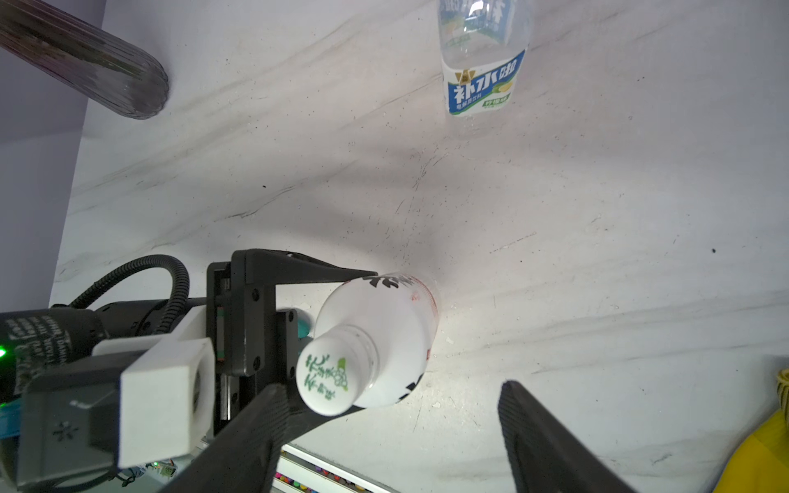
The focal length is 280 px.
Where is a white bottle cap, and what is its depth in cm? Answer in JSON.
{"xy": [338, 360], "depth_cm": 11.7}
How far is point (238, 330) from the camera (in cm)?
16.7
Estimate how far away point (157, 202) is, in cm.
45.2
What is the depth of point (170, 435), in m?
0.095
